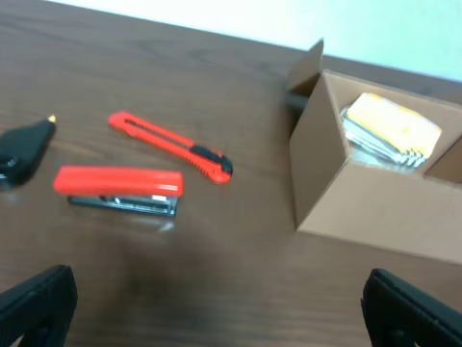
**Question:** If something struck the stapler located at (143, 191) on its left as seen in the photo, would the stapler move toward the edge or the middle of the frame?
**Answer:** the middle

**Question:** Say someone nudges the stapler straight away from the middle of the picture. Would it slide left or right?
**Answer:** left

